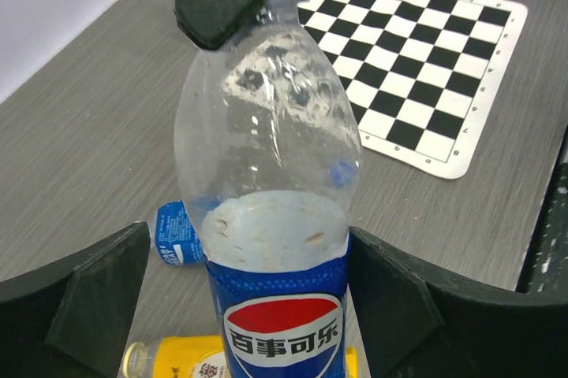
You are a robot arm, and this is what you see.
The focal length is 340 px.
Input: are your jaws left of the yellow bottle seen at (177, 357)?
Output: No
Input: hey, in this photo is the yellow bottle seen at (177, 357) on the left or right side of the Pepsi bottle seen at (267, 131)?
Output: left
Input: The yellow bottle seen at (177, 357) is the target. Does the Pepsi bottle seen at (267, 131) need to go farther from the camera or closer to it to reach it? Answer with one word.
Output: farther
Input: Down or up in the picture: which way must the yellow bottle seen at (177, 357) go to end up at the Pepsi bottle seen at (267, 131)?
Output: up
